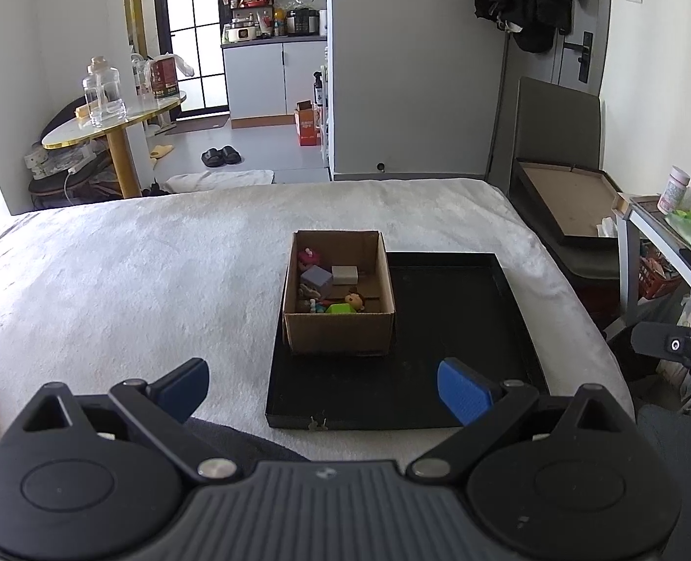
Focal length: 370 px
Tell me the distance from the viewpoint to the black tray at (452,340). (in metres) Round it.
Somewhere near 0.58 m.
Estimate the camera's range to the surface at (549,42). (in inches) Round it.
That's 44 in.
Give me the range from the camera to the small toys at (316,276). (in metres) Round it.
About 0.60 m.
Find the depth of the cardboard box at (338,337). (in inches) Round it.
About 20 in.
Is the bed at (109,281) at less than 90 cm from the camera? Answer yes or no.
Yes
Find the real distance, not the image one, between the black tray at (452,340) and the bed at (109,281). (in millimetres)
Roughly 702 mm.
